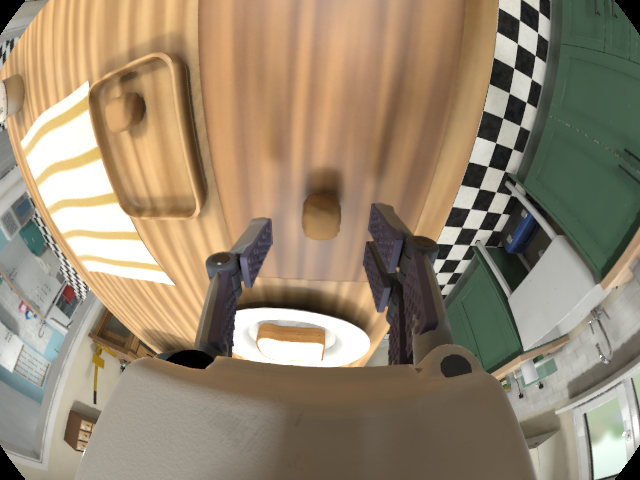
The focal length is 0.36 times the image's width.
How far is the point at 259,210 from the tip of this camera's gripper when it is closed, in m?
0.08

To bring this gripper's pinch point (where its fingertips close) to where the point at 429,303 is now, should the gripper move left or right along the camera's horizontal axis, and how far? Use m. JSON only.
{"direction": "right", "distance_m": 0.031}

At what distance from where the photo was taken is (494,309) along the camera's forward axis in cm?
112.4

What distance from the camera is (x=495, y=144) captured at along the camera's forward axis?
3.058 ft

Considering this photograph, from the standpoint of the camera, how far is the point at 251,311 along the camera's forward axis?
284 millimetres

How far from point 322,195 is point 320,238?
0.03 meters

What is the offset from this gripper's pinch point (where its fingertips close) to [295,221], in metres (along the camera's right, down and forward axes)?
(-0.020, -0.019, 0.065)

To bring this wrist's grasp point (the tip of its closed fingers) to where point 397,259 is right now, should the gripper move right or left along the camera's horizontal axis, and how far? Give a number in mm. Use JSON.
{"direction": "right", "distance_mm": 35}

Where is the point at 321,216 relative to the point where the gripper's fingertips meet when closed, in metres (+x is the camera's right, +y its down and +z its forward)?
(0.002, -0.019, 0.026)

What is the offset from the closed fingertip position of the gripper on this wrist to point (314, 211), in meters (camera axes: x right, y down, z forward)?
(-0.003, -0.023, 0.026)

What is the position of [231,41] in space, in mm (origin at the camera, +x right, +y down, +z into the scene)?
(-56, -126, 99)

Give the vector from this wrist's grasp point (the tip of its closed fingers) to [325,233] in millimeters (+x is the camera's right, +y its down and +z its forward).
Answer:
(4, -8, 34)

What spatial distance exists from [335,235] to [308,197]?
0.04 metres

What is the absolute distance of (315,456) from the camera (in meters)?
0.02

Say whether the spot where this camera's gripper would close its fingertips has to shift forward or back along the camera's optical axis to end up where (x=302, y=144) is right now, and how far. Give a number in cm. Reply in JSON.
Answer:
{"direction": "forward", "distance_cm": 2.0}

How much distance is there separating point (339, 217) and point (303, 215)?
2.6 centimetres

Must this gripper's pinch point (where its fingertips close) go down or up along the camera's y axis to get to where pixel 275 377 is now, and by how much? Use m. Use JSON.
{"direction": "down", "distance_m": 0.023}

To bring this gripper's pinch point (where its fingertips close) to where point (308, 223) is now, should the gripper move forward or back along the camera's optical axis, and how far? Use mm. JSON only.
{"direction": "forward", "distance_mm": 30}

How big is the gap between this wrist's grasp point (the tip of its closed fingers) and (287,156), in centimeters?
7.2

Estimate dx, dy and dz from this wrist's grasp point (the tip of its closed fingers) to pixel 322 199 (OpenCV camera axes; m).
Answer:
(0.002, -0.032, 0.031)
